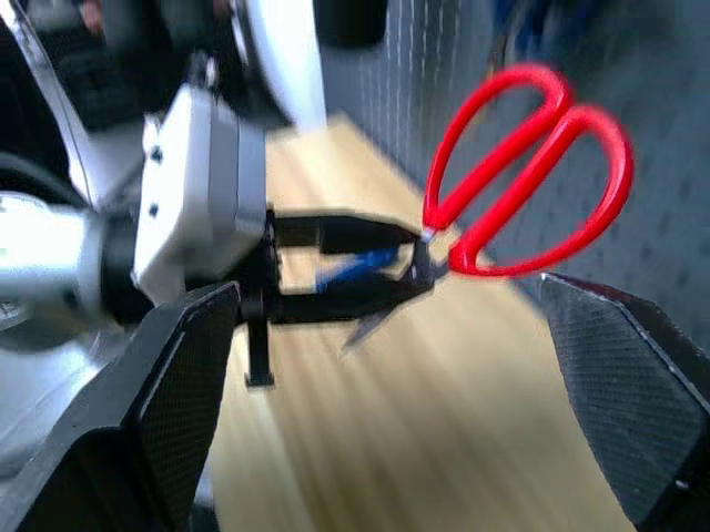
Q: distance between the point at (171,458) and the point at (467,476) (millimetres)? 266mm
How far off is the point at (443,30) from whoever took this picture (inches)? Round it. 15in
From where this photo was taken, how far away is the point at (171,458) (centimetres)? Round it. 7cm
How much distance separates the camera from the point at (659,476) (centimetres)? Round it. 6cm
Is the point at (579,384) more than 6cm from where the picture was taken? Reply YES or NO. YES
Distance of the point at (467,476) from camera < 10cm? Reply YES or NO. NO
